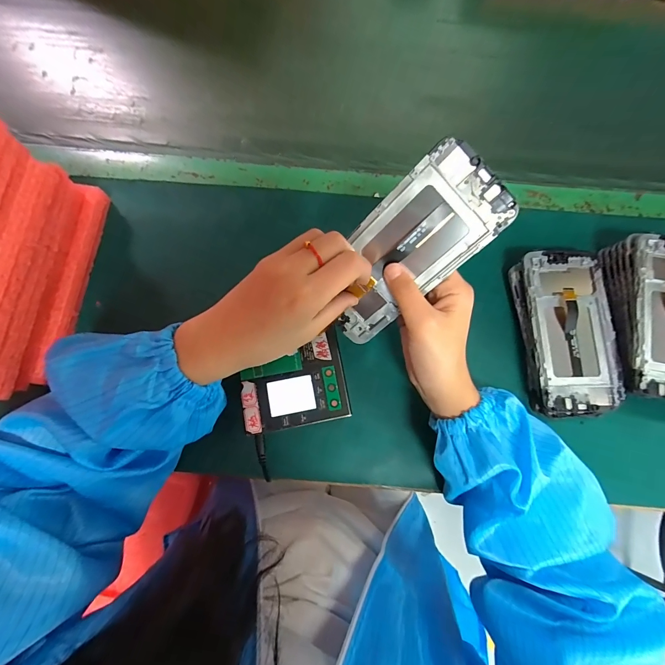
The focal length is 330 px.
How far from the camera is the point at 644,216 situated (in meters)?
0.379

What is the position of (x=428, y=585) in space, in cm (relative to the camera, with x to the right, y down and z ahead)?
(10.7, 28.0, 36.0)

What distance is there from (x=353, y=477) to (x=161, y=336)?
21.3 cm

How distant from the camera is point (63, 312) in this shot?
1.056 feet

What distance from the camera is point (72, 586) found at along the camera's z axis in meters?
0.203

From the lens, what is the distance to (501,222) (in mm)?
227

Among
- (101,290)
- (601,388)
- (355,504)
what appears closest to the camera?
(601,388)

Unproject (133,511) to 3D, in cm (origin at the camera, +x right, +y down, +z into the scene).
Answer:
(-17.4, 15.7, 28.4)

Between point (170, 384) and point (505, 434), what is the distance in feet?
0.830

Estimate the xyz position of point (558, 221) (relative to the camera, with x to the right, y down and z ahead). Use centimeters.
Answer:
(25.8, -12.7, 37.1)

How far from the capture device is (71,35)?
1.410 feet

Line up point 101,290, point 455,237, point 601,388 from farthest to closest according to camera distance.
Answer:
point 101,290
point 601,388
point 455,237

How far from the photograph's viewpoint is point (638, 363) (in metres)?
0.300

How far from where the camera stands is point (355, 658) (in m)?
0.242

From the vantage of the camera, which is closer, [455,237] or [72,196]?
[455,237]

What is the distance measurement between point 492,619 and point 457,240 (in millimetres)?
277

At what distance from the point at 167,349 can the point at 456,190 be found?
0.231 metres

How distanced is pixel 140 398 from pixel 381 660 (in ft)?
0.874

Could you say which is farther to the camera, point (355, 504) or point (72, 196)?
point (355, 504)

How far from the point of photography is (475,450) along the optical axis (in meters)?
0.245

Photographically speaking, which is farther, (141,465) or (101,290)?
(101,290)

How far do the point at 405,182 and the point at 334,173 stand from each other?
180 mm

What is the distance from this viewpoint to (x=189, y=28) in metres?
0.543
